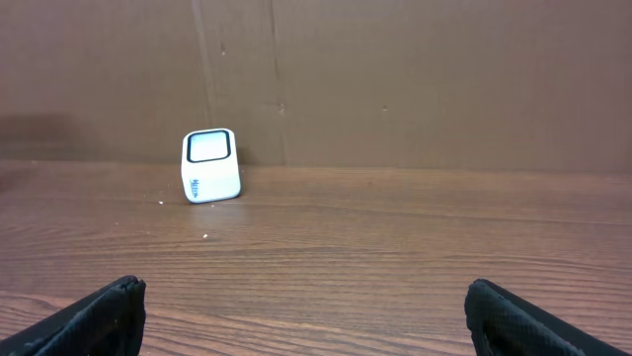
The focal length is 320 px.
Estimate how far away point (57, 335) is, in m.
0.06
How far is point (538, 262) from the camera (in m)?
0.36
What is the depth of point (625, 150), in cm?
53.6
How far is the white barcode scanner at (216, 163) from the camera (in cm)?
49.1
